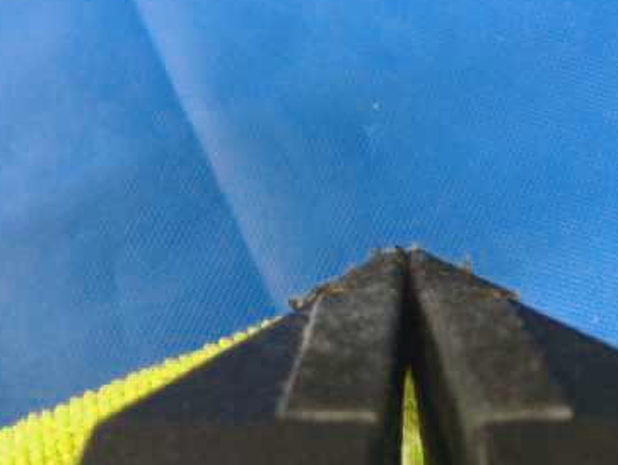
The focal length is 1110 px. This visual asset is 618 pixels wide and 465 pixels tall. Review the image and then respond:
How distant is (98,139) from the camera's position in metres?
0.299

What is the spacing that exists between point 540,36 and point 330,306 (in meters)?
0.192

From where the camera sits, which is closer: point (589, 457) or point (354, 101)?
point (589, 457)

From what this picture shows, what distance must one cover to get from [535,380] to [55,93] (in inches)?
9.18

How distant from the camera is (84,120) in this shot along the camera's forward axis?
0.300 meters

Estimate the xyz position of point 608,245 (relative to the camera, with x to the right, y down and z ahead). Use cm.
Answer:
(7.6, 0.3, 27.6)

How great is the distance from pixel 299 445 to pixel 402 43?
23.2 cm

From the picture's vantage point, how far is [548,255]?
0.277m

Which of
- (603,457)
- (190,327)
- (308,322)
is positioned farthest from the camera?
(190,327)

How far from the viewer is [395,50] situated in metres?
0.301

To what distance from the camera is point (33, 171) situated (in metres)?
0.297

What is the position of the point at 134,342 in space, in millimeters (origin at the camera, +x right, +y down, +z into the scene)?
(-43, 27, 279)

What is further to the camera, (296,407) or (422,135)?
(422,135)

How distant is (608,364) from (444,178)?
194mm

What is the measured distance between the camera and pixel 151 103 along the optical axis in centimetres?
30.1

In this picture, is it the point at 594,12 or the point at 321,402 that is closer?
the point at 321,402

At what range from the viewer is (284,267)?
0.283 metres

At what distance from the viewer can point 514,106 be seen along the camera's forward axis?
292mm

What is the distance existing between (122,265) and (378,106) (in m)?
0.079

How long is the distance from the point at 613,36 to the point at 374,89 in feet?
0.217

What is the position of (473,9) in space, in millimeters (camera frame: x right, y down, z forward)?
(45, -61, 302)

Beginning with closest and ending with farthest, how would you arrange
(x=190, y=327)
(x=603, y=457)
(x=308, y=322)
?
(x=603, y=457), (x=308, y=322), (x=190, y=327)

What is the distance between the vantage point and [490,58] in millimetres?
297
